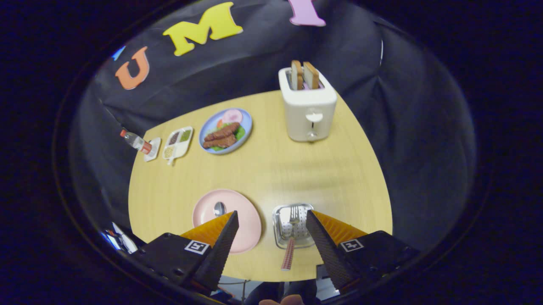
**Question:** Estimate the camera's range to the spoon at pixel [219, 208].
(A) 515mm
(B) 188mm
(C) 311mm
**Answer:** C

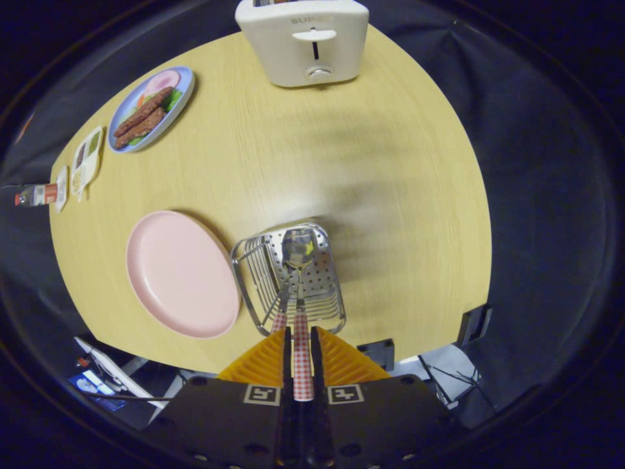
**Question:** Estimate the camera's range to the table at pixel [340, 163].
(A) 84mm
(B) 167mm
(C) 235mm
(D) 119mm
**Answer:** C

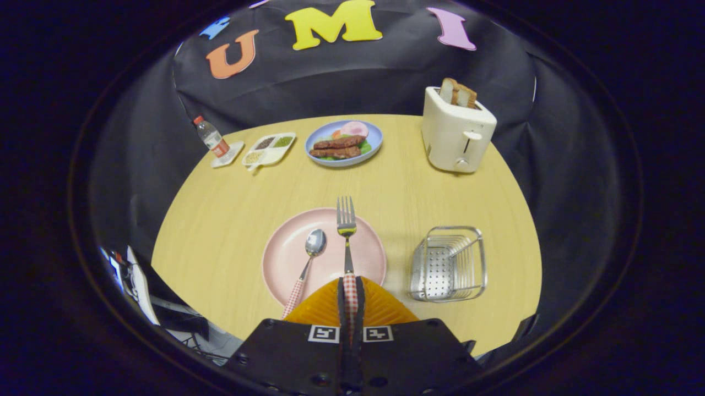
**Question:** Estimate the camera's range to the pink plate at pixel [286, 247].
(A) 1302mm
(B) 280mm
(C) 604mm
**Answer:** B

